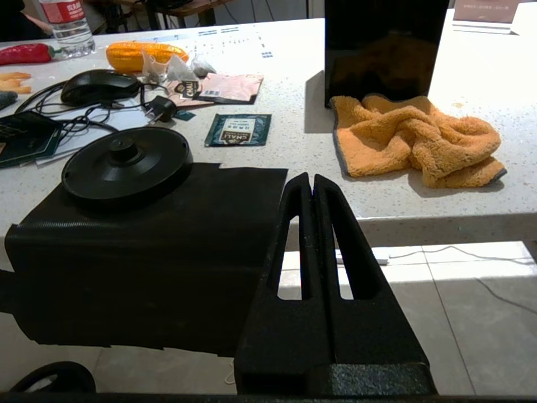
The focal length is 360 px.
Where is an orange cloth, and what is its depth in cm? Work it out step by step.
Pixel: (395, 136)
Edge pixels: (335, 139), (500, 144)
Apparent span = √((500 − 335)² + (144 − 139)²) = 165 px
True span ≈ 16.6 cm
Depth = focal length × true span / apparent span = 360 × 16.6 / 165 = 36.2 cm
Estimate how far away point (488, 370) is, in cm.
104.1
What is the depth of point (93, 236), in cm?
34.7
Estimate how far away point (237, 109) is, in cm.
50.1
